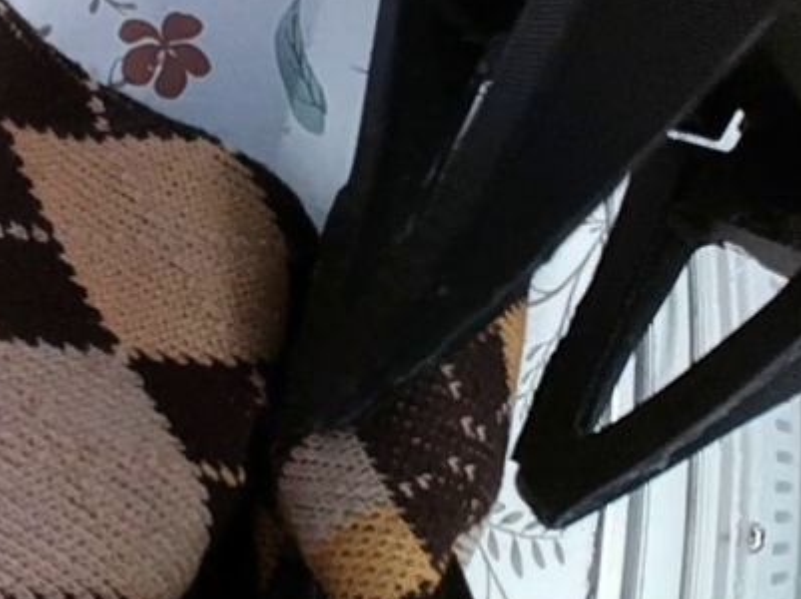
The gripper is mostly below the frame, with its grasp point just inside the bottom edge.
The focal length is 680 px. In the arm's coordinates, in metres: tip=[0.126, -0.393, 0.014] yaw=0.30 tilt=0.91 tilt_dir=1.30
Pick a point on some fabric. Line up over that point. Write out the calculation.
Fabric: pixel (20, 408)
Spot straight below the gripper: (319, 561)
Gap right in the picture: about -0.052 m
Gap up in the picture: about 0.024 m
Picture right, in the arm's axes = (cos(yaw), sin(yaw)) = (cos(0.30), sin(0.30)) = (0.955, 0.296)
Picture up, in the arm's axes = (-sin(yaw), cos(yaw)) = (-0.296, 0.955)
Move = gap right * picture right + gap up * picture up = -0.052 * (0.955, 0.296) + 0.024 * (-0.296, 0.955) = (-0.057, 0.008) m
New position = tip + move = (0.126, -0.393) + (-0.057, 0.008) = (0.069, -0.385) m
Length of the move = sqrt((-0.057)^2 + 0.008^2) = 0.058 m
Lined up before moving (within 0.02 m)? 0.058 >= 0.02, so no
